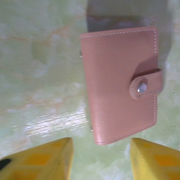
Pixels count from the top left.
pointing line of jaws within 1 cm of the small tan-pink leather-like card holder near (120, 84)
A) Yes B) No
B
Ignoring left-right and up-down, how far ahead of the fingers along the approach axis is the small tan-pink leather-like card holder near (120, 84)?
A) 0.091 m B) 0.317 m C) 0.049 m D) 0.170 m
C
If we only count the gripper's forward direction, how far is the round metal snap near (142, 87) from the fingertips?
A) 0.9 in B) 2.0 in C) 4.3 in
B
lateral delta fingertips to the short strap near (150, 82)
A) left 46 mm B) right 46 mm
B
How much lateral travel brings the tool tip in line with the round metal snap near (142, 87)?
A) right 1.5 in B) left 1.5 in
A
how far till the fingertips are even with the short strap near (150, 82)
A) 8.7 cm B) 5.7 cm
B
